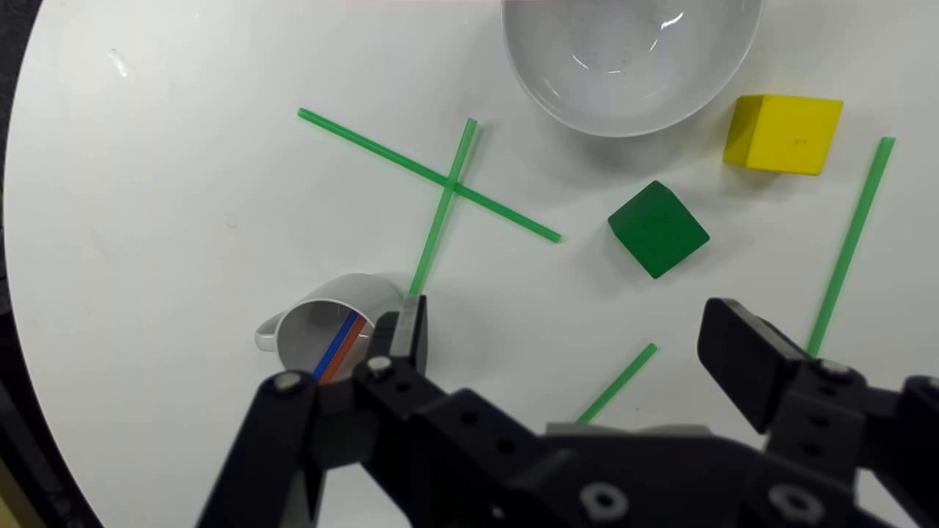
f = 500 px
Prompt: Check this for me: is the green cube near (659, 229) wider than 2.1 cm? Answer yes or no.
Response: yes

Prompt: Left or right: which way does the blue straw travel to reach the yellow cube near (796, 136) in this shot?
Response: right

Prompt: Is the blue straw down or up from the green cube near (659, 229), going by the image?
Response: down

Prompt: In the image, should the yellow cube near (796, 136) move up or down to reach the green cube near (659, 229)?
Response: down

Prompt: Is the blue straw to the right of the green cube near (659, 229) or to the left of it, in the image?
Response: left

